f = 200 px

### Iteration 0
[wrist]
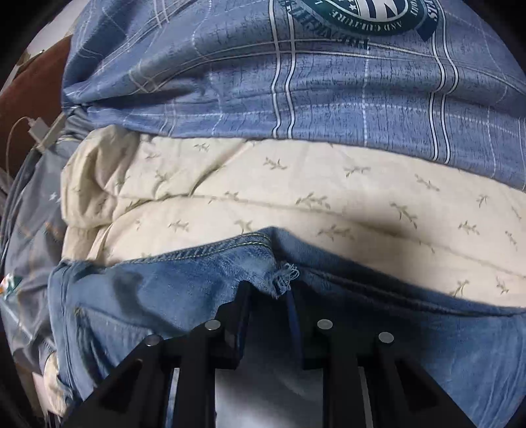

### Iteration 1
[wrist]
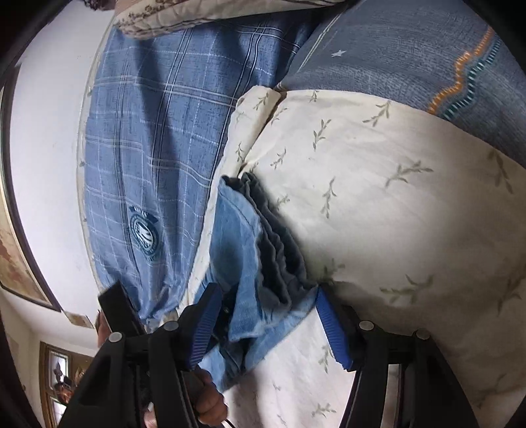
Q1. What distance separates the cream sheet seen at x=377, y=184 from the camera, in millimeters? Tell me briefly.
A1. Roughly 92 millimetres.

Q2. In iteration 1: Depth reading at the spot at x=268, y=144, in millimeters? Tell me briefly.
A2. Depth: 198 millimetres.

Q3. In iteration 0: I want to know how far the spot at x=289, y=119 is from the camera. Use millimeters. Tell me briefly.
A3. That's 174 millimetres.

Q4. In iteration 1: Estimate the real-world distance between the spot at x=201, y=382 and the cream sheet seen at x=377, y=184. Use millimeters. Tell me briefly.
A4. It's about 229 millimetres.

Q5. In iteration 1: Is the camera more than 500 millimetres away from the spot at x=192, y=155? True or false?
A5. False.

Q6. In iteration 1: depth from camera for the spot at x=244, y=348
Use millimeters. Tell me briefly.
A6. That's 180 millimetres.

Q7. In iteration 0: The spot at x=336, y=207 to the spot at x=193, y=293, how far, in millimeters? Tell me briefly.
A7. ~116 millimetres

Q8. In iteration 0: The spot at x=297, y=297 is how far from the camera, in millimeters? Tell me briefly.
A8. It's roughly 95 millimetres from the lens.

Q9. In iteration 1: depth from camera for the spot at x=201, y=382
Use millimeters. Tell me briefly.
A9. 158 millimetres or so.

